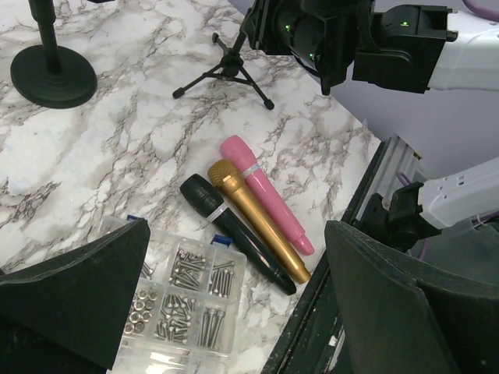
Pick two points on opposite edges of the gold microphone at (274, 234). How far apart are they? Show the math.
Physical span ~ 23.1 cm
Opposite edges: (214, 163), (309, 275)
Apparent span = sqrt((309 - 214)**2 + (275 - 163)**2) = 147 px
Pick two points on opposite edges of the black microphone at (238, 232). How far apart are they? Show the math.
Physical span ~ 23.3 cm
Opposite edges: (186, 180), (295, 289)
Apparent span = sqrt((295 - 186)**2 + (289 - 180)**2) = 154 px
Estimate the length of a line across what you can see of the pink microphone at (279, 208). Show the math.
Physical span ~ 23.4 cm
Opposite edges: (226, 139), (313, 251)
Apparent span = sqrt((313 - 226)**2 + (251 - 139)**2) = 142 px
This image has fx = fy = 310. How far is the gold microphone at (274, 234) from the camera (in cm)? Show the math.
Depth = focal length * physical span / apparent span = 310 * 23.1 / 147 = 48.7 cm
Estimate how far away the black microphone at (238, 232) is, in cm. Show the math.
Depth = focal length * physical span / apparent span = 310 * 23.3 / 154 = 46.9 cm
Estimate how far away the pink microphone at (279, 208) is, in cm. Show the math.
Depth = focal length * physical span / apparent span = 310 * 23.4 / 142 = 51.1 cm
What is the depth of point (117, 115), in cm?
48.0
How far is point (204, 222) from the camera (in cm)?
47.0
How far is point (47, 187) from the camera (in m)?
0.399
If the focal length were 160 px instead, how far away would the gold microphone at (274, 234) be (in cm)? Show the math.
Depth = focal length * physical span / apparent span = 160 * 23.1 / 147 = 25.1 cm
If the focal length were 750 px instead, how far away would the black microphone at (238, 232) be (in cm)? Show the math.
Depth = focal length * physical span / apparent span = 750 * 23.3 / 154 = 113.5 cm
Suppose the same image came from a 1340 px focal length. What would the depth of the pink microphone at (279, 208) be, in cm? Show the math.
Depth = focal length * physical span / apparent span = 1340 * 23.4 / 142 = 220.8 cm
